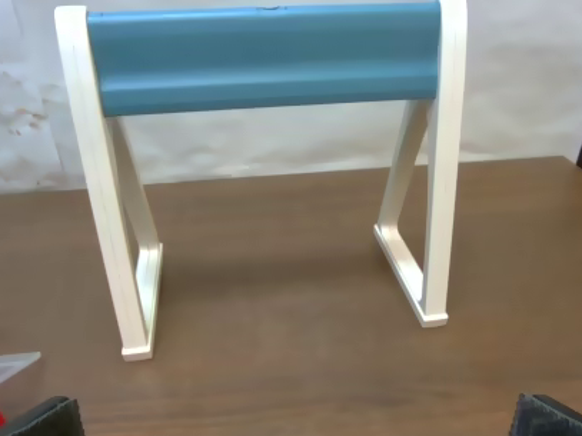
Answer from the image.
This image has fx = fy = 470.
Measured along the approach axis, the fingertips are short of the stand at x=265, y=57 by 307 mm.
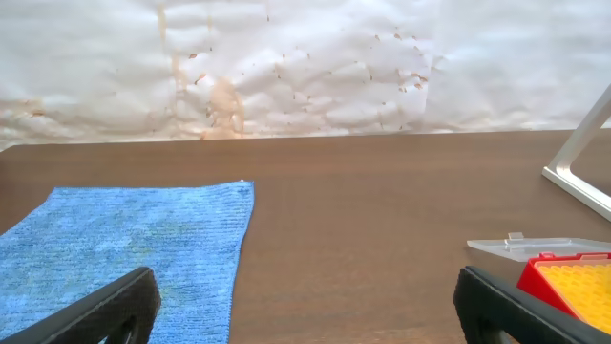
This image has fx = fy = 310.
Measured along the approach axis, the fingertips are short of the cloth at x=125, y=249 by 188 mm.
